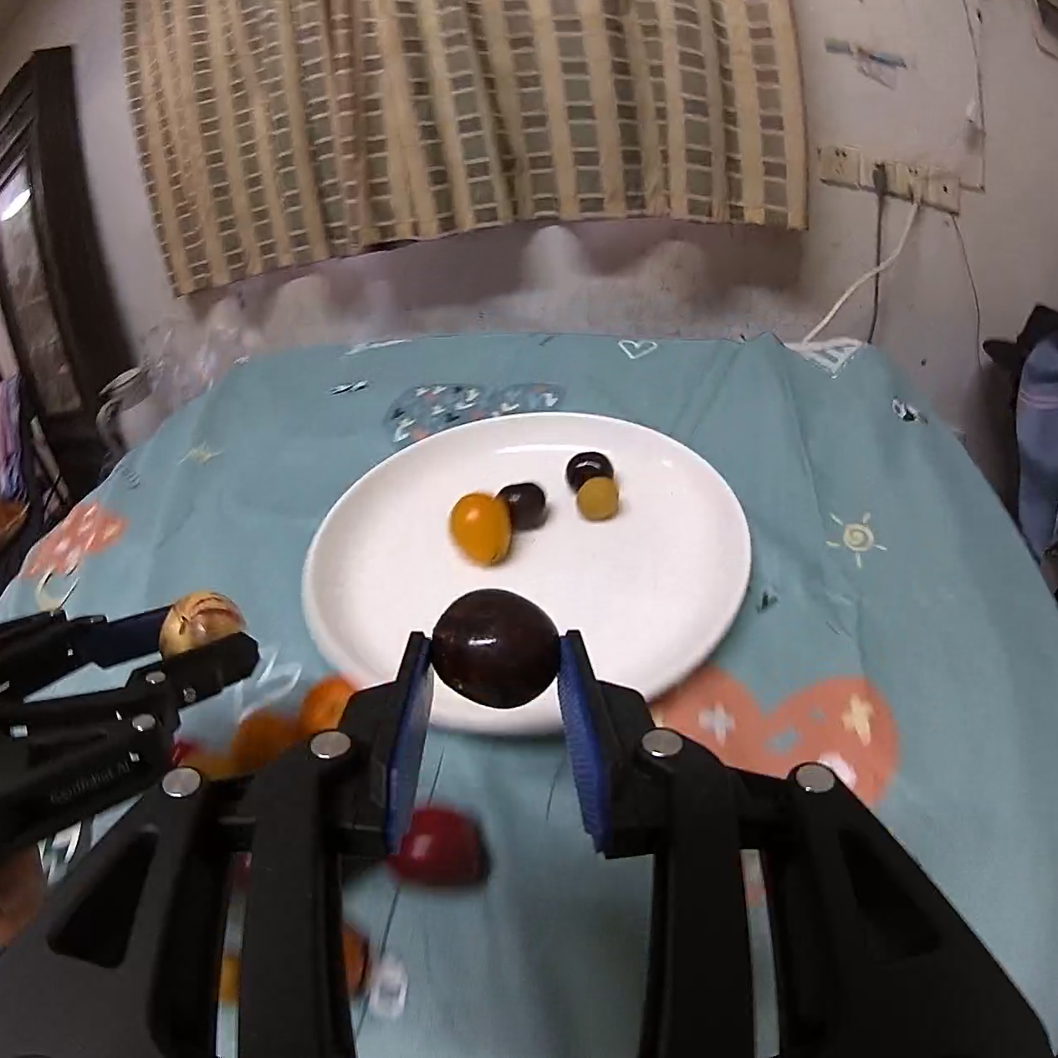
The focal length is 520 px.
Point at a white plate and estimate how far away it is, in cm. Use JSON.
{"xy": [651, 584], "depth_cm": 28.2}
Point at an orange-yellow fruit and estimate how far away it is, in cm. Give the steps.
Pixel: (479, 519)
Opposite edges: (480, 493), (480, 564)
Size in pixels = 564 - 493 = 71 px
Real size ≈ 4.2 cm
Depth = focal length · real size / size in pixels = 520 · 4.2 / 71 = 30.8 cm
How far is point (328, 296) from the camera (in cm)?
109.7
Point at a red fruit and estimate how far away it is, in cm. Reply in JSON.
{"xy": [442, 851], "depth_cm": 16.0}
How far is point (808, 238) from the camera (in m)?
0.76
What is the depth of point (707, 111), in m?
0.57
